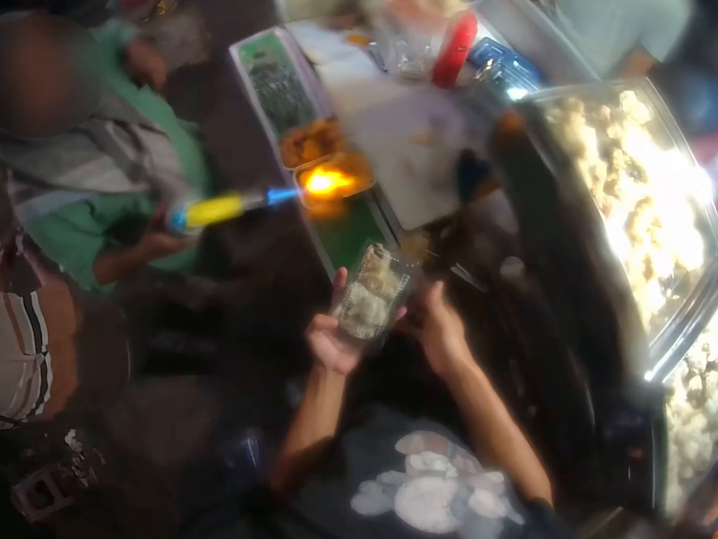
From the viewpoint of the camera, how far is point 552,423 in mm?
543

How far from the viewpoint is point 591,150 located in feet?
1.22

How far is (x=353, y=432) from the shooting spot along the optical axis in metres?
0.42

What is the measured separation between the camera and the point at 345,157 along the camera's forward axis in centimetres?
65.2

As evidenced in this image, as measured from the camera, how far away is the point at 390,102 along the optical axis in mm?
680

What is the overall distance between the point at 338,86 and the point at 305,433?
72.2cm

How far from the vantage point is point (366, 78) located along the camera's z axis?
2.240 feet

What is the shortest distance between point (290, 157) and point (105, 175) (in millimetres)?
387

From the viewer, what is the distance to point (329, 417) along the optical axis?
0.48 m

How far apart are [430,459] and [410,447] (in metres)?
0.03

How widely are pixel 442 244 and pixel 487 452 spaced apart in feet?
1.28

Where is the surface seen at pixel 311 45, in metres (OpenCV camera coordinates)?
(-0.128, -0.592, 0.711)

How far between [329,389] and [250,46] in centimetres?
89.9

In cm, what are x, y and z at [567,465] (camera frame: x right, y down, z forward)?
(46.9, 43.8, 52.4)

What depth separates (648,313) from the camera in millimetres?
362

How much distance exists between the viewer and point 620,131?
0.41 meters

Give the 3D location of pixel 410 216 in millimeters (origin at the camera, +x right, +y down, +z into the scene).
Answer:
(101, -105, 633)

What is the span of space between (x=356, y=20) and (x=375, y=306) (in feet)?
2.39
